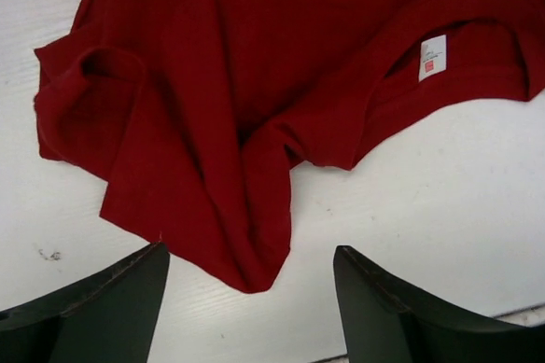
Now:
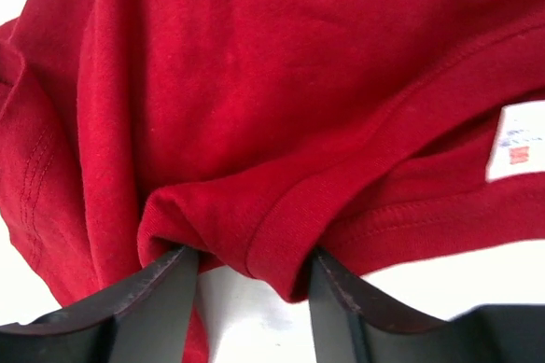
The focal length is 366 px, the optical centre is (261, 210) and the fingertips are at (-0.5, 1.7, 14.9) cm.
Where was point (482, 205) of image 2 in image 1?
[418, 96]
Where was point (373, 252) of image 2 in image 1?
[376, 134]
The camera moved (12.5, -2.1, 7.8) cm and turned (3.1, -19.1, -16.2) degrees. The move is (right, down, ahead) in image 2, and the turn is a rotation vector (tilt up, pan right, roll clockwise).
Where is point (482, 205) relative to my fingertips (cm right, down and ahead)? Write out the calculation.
Same point in image 1: (418, 96)
Lens distortion: small
Without the rotation = (418, 96) rotated by (-3.1, 19.1, 16.2) degrees = (621, 171)
Parallax in x = 621 - 482 = 139 px
Pixels from centre = 621 - 261 = 360 px
Depth = (focal length * move right - pixels from centre * move ahead) / parallax = (366 * 12.5 - 360 * 7.8) / 139 = (4575 - 2808) / 139 = 1767 / 139 = 12.7 cm
Right of the camera = (x - centre x) * depth / focal length = (482 - 261) * 12.7 / 366 = 7.7 cm
Down from the camera = (y - centre y) * depth / focal length = (205 - 210) * 12.7 / 366 = -0.2 cm
From the fingertips = (right, down, depth) - fingertips = (7.7, -0.2, 12.7) - (-0.5, 1.7, 14.9) = (8.2, -1.9, -2.2) cm
Would the fingertips close on that exact spot? no
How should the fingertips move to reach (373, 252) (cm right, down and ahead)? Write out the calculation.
Same point in image 1: (376, 134)
Lens distortion: small
Without the rotation = (376, 134) rotated by (-3.1, 19.1, 16.2) degrees = (547, 203)
Parallax in x = 547 - 373 = 174 px
Pixels from centre = 547 - 261 = 286 px
Depth = (focal length * move right - pixels from centre * move ahead) / parallax = (366 * 12.5 - 286 * 7.8) / 174 = (4575 - 2230.8) / 174 = 2344.2 / 174 = 13.5 cm
Right of the camera = (x - centre x) * depth / focal length = (373 - 261) * 13.5 / 366 = 4.1 cm
Down from the camera = (y - centre y) * depth / focal length = (252 - 210) * 13.5 / 366 = 1.5 cm
From the fingertips = (right, down, depth) - fingertips = (4.1, 1.5, 13.5) - (-0.5, 1.7, 14.9) = (4.6, -0.2, -1.4) cm
Would the fingertips close on that exact spot? maybe
